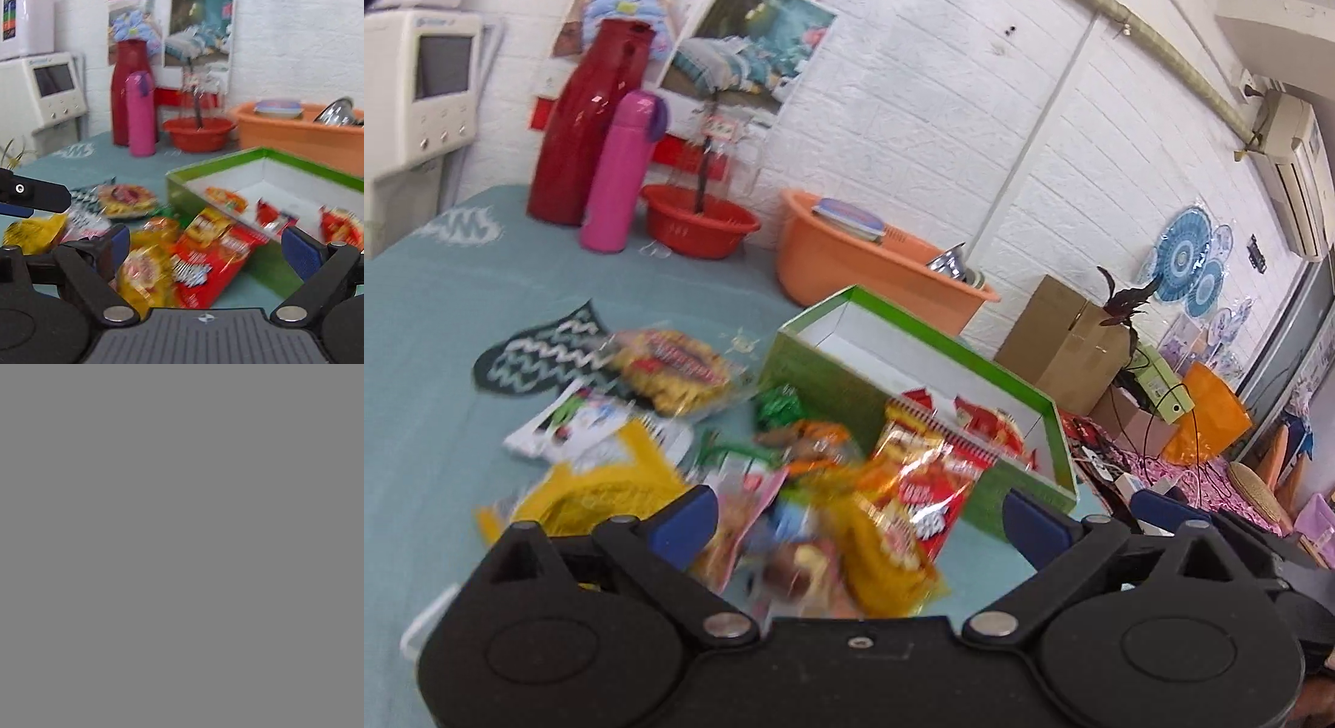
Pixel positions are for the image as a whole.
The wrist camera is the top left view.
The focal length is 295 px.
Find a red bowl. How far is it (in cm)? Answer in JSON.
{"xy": [199, 133], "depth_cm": 67.6}
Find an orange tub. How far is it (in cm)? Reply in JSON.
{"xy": [308, 135], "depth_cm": 51.1}
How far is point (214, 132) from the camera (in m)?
0.682
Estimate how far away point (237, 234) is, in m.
0.285
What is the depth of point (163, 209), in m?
0.382
